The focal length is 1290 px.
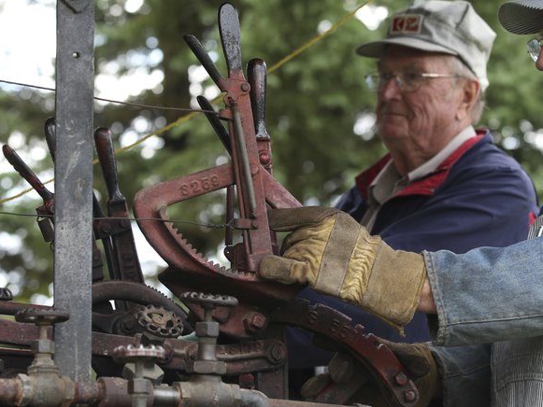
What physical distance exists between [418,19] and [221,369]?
2.56m

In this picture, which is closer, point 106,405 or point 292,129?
point 106,405

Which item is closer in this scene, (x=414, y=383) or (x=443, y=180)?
(x=414, y=383)

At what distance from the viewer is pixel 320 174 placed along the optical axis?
9164 millimetres

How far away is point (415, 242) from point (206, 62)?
4.11 ft

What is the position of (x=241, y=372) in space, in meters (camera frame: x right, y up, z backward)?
(-0.07, -0.39, -2.95)

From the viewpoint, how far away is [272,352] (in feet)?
9.84

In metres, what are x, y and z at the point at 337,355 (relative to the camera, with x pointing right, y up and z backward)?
(0.16, -0.38, -3.19)

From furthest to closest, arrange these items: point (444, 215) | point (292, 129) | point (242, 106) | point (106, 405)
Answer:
1. point (292, 129)
2. point (444, 215)
3. point (242, 106)
4. point (106, 405)

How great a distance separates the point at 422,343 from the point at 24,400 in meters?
1.35

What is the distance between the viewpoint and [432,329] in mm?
2898

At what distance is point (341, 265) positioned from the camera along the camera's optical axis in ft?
9.11

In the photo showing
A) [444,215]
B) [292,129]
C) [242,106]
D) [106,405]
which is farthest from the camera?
[292,129]

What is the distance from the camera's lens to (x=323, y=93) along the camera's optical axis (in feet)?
29.1

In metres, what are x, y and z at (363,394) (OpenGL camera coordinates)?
(0.23, -0.48, -3.25)

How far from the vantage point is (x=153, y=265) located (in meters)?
9.54

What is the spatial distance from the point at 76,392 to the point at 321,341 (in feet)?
2.89

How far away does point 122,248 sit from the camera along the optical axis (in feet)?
11.1

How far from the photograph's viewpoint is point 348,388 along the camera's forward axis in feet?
10.5

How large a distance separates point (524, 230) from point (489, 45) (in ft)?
3.64

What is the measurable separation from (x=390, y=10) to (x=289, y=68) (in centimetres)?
80

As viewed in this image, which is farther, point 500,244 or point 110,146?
point 500,244

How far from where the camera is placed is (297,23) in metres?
8.84
